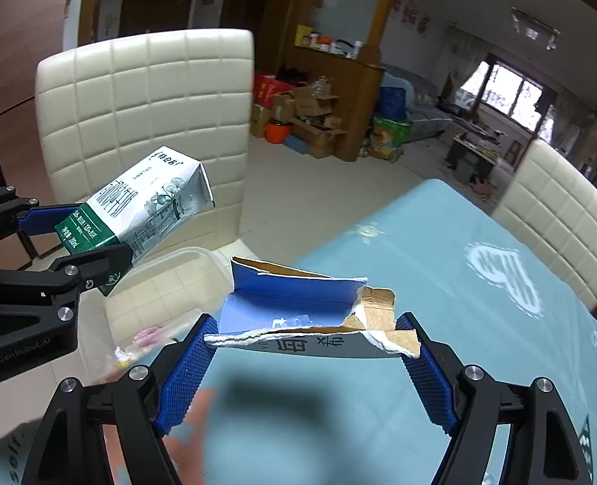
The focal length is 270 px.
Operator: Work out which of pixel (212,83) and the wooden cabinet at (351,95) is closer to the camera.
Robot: Pixel (212,83)
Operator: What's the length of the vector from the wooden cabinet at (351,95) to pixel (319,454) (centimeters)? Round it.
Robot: 224 cm
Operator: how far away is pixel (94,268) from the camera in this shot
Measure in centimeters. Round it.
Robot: 11 cm
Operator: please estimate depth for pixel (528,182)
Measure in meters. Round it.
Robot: 0.43 m
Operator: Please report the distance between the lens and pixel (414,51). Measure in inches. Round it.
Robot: 133 in
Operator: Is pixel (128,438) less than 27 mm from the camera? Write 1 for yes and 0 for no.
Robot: 0
